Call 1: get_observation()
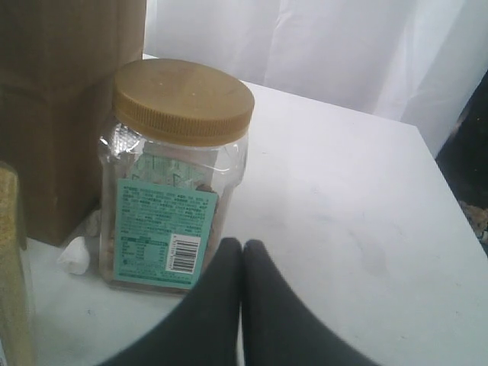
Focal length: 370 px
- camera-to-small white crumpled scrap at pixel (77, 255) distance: 29.1 cm
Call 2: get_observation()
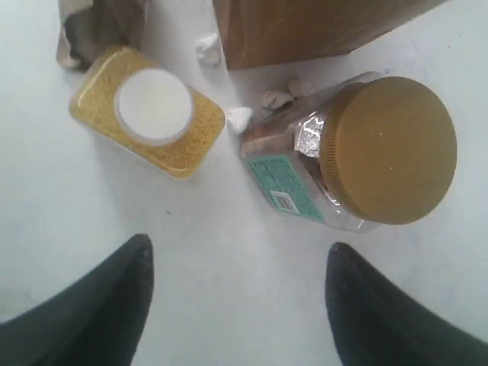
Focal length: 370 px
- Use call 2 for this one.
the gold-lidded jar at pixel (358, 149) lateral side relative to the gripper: right
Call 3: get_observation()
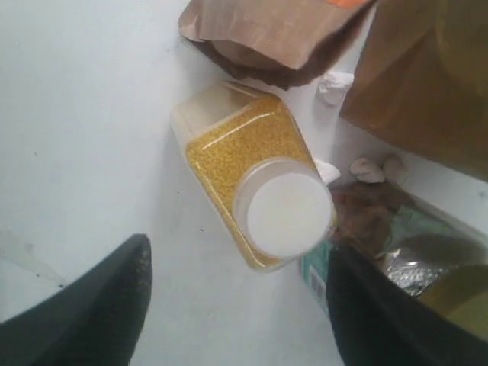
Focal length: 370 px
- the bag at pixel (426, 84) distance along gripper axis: 13.8 cm
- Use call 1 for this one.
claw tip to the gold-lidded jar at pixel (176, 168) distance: 12.4 cm
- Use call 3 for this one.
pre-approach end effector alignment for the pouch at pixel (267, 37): right: 1.1 cm, then up: 6.7 cm
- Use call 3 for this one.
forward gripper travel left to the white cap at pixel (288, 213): 3.2 cm
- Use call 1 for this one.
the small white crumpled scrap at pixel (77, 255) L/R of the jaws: left
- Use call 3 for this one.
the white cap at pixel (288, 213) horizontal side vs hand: right
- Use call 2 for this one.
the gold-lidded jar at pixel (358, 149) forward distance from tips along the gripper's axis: 11.1 cm
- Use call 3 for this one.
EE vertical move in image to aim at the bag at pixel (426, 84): up
